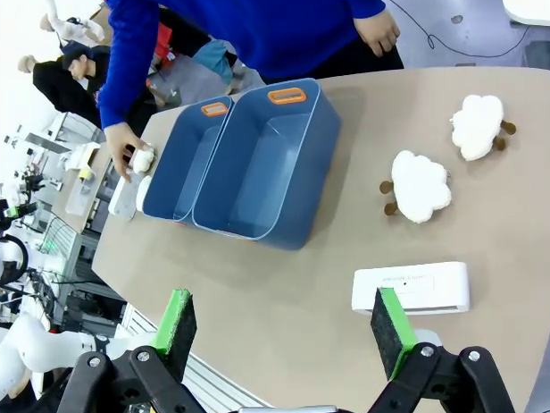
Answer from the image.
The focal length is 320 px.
Prompt: Compute the depth of the point at (279, 308) in camera coordinates. Tell me briefly.
Response: That's 1.6 feet.

Prompt: Give me the depth of the point at (534, 123). Tell me briefly.
Response: It's about 1.1 feet away.

Prompt: So how far away from us is the point at (411, 39) in this picture? Tell me briefly.
Response: 5.1 feet from the camera.

